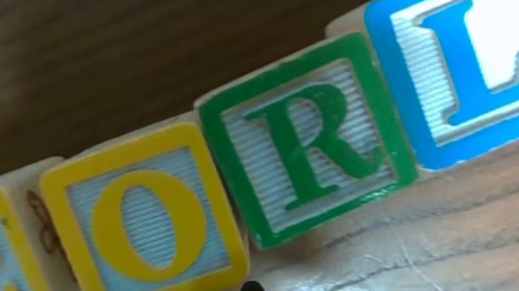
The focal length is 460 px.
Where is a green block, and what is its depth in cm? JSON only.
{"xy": [303, 129], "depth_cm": 7.5}
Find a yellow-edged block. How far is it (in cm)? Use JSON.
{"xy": [136, 199], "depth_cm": 7.7}
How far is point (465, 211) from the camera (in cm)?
10.8
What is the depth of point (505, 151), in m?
0.105
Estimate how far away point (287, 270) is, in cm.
11.1
